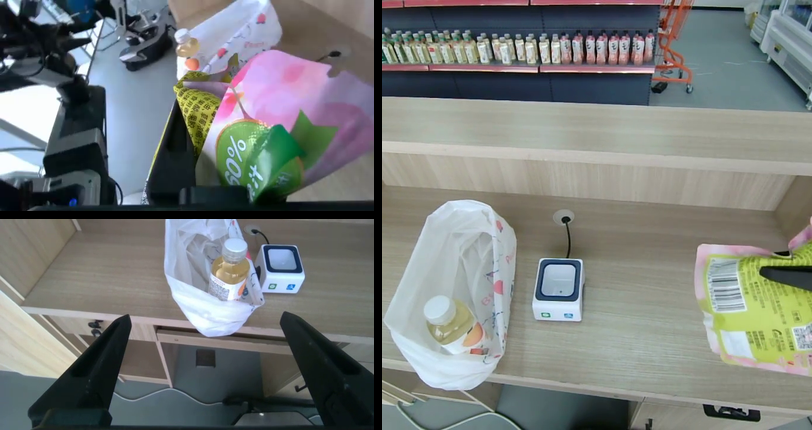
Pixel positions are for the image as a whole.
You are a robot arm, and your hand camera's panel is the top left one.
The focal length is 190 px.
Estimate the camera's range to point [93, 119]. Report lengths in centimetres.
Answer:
54.8 centimetres
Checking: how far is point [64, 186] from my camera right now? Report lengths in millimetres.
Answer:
416 millimetres
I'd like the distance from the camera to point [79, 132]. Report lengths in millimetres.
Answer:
518 millimetres
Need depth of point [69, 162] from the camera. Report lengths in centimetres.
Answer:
47.0 centimetres
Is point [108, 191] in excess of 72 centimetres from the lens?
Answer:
no
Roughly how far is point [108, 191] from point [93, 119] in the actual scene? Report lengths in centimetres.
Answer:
20.6 centimetres
